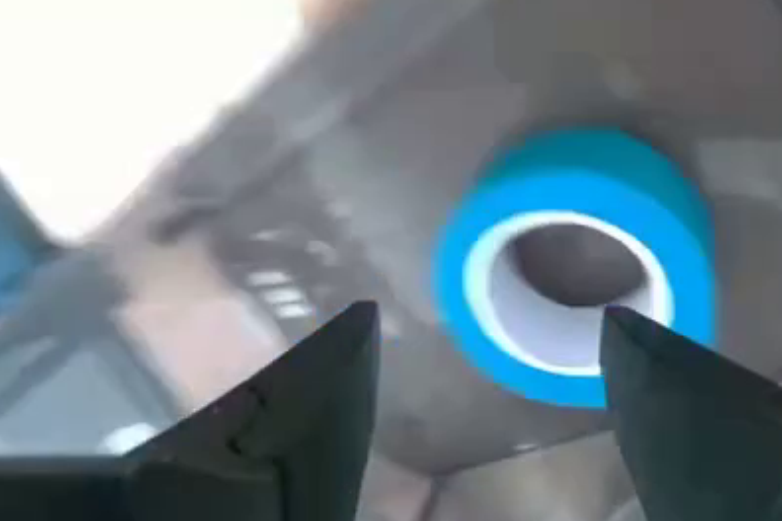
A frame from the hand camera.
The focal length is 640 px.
(1) Sideways and up-down adjustment to point the claw at the blue tape roll near 591,178 in mm? Count right and down as positive.
Solution: (+21, -18)
(2) if the hand moves 50 millimeters straight ahead, does it still fall short of the blue tape roll near 591,178
Solution: No
